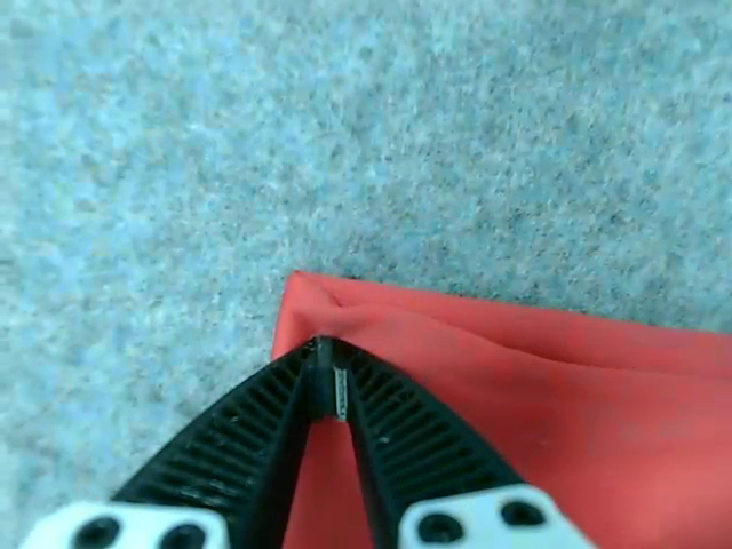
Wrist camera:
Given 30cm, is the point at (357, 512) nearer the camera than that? Yes
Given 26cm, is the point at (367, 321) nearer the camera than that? Yes
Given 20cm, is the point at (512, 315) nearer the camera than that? Yes
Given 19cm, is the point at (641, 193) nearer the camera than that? Yes
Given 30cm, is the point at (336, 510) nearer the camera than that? Yes
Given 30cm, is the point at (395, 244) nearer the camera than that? Yes
